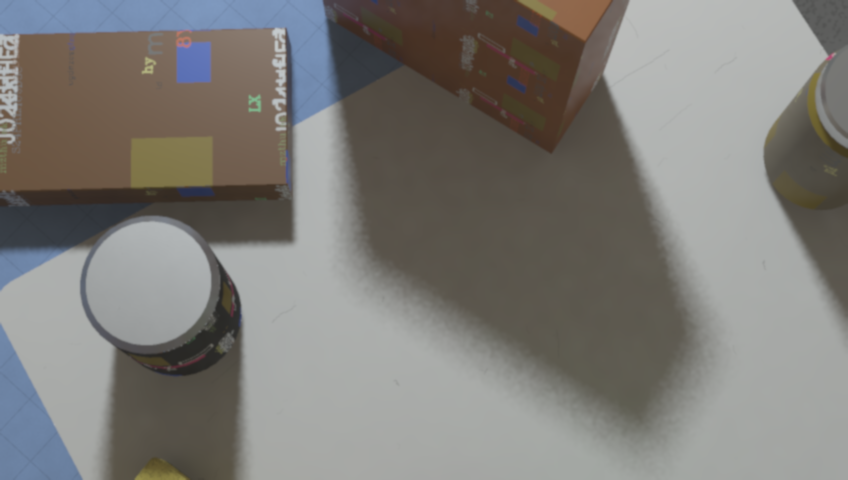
depth from camera for the point at <650, 292>
Answer:
The image puts the point at <650, 292> at a depth of 94.2 centimeters.
For this image, determine the depth of the can located at <161, 296>.
Answer:
The camera is separated from the can located at <161, 296> by 83.0 centimeters.
Say which is more distant from the camera: the point at <477, 19> or the point at <766, 138>.
Answer:
Between the point at <766, 138> and the point at <477, 19>, the one that lies farther from the camera is the point at <766, 138>.
What depth does the camera see the point at <25, 413> at?
Answer:
Judging by eye, the point at <25, 413> is 92.8 centimeters from the camera.
Using depth, how far is the point at <25, 413> from the can located at <161, 296>?
Answer:
From the point at <25, 413> to the can located at <161, 296> it is 15.5 centimeters.
Find the real distance, not the image one, between the point at <766, 138> and the point at <117, 22>.
Answer:
The direct distance between the point at <766, 138> and the point at <117, 22> works out to 40.2 centimeters.
What is the Euclidean distance between the point at <489, 315> and the point at <477, 19>?
Answer:
Measured in 3D, the distance from the point at <489, 315> to the point at <477, 19> is 20.2 centimeters.
